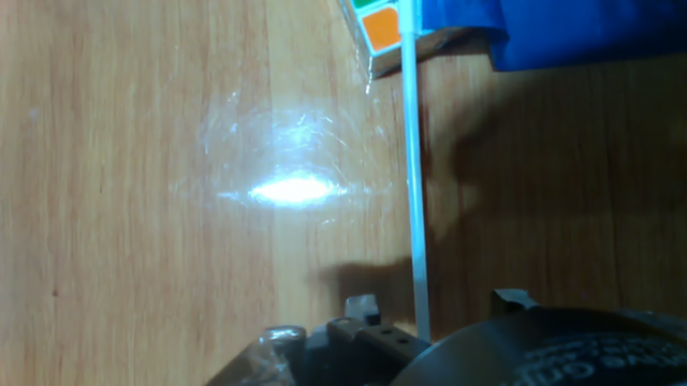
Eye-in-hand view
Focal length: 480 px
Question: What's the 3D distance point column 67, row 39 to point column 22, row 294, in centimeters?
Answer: Close to 14.1 centimeters.

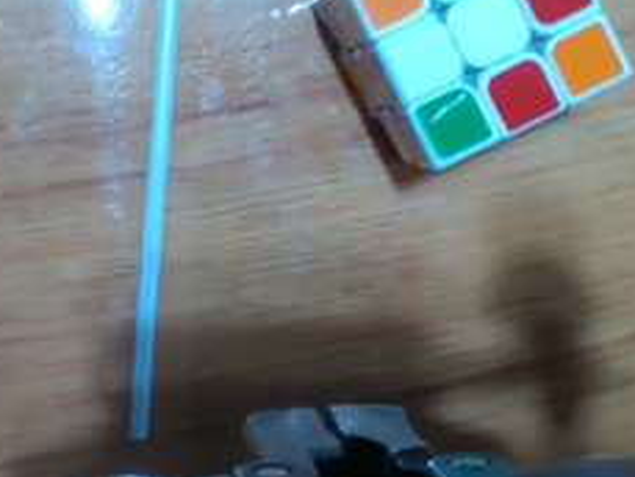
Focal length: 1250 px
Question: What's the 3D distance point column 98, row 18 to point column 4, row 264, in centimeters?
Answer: Close to 8.0 centimeters.

